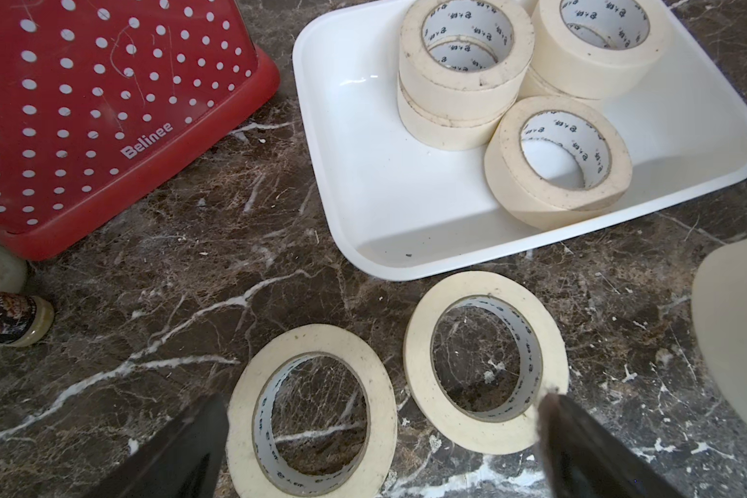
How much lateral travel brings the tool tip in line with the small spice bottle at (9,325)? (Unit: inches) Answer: Approximately 11.1 inches left.
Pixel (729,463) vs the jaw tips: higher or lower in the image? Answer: In the image, pixel (729,463) appears lower than the jaw tips.
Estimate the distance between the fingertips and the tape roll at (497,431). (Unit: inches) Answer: About 6.5 inches.
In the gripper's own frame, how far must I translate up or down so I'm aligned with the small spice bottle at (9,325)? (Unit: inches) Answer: Shift 3.5 inches down.
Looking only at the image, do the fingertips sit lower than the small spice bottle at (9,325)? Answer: Yes.
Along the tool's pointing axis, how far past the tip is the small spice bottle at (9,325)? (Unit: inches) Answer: 5.0 inches forward.
